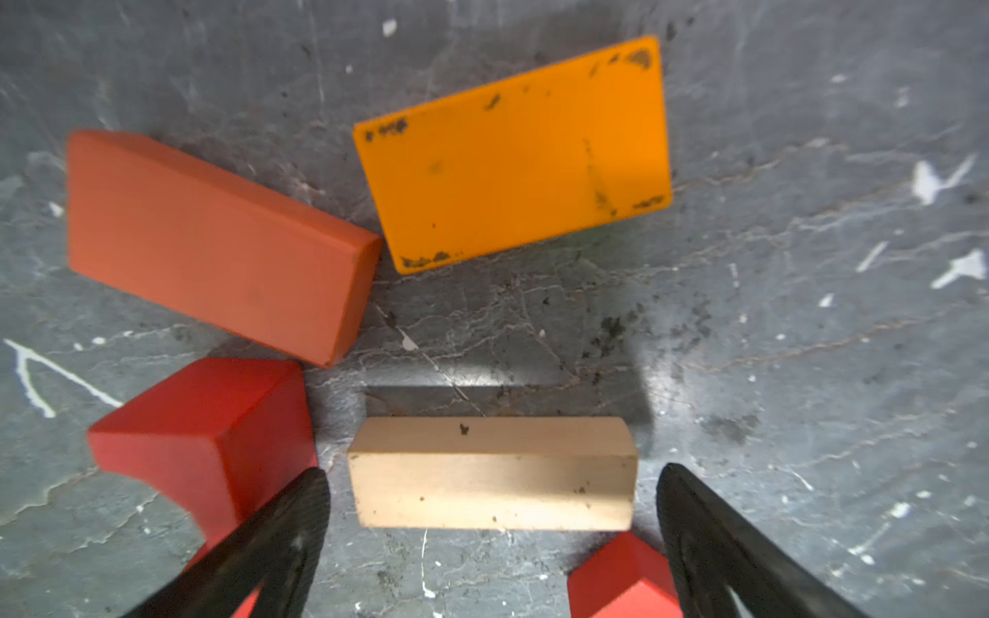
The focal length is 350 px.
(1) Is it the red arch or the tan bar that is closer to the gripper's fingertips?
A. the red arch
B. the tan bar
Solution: B
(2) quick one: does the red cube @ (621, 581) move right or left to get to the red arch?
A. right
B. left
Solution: B
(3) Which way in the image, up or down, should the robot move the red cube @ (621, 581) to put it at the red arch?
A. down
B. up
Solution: B
